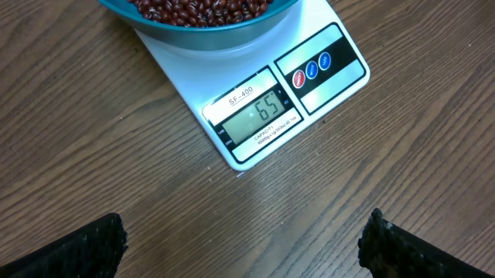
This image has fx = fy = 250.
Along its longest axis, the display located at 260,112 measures 51 mm.
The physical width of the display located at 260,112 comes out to 20 mm.
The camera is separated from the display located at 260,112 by 210 mm.
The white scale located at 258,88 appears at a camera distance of 209 mm.
